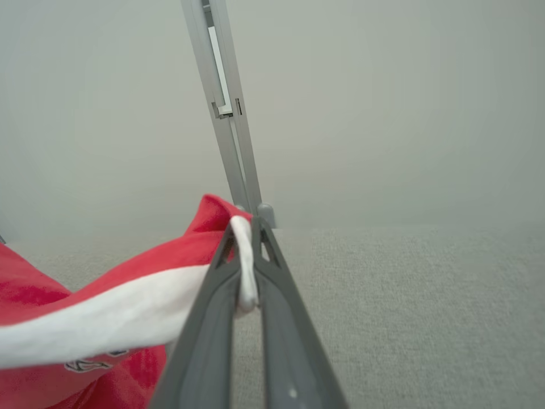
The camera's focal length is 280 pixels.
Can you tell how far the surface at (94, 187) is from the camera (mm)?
750 mm

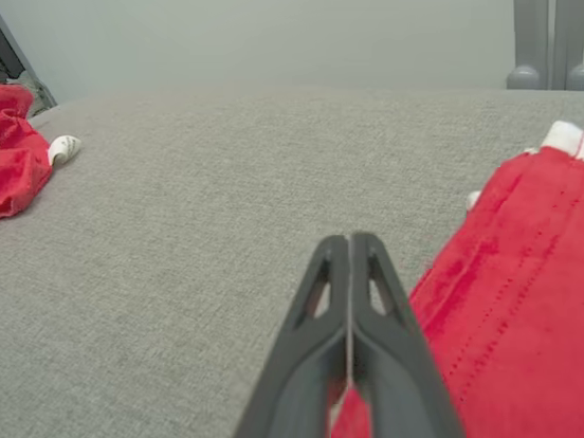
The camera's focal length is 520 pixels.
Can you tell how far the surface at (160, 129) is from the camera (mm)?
417 mm

